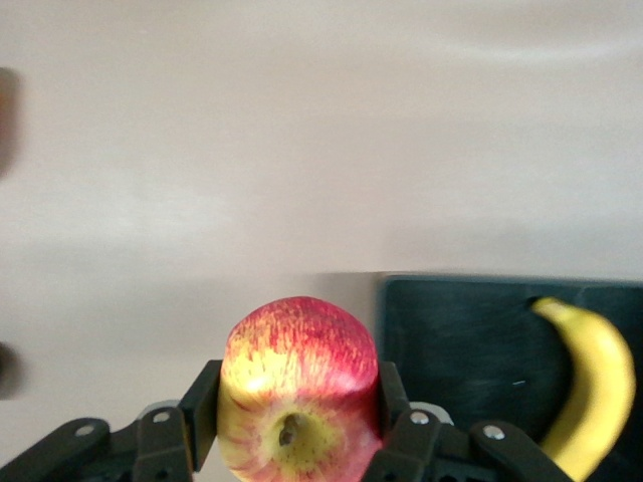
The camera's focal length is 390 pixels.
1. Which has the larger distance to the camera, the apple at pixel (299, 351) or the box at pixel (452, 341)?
box
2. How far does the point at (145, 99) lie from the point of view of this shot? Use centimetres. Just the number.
38.2
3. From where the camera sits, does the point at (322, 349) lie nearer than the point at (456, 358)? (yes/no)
Yes
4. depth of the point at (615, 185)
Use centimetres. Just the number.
37.6
